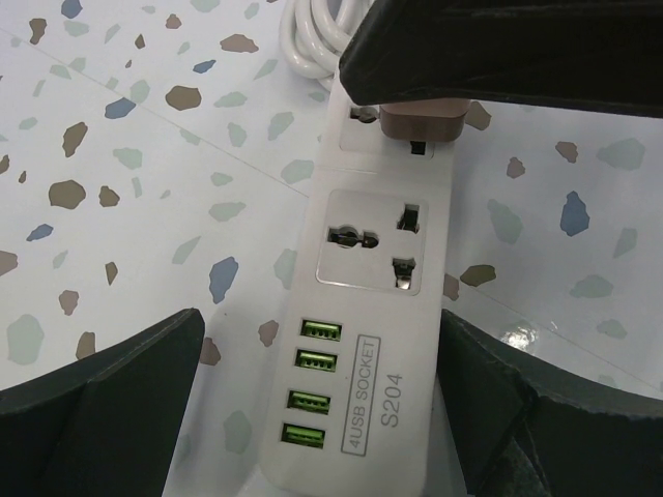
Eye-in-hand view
Lateral offset, tool tip to the white power strip seen at (348,424)?
right by 1.1 cm
